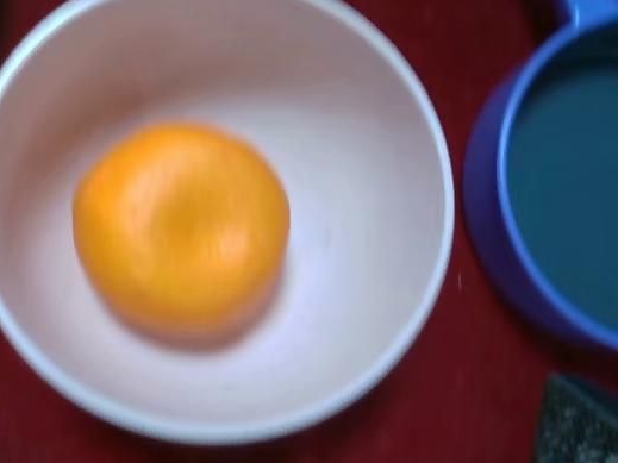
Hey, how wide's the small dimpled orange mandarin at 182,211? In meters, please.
about 0.070 meters
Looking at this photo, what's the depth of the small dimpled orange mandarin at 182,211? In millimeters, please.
about 228 millimeters
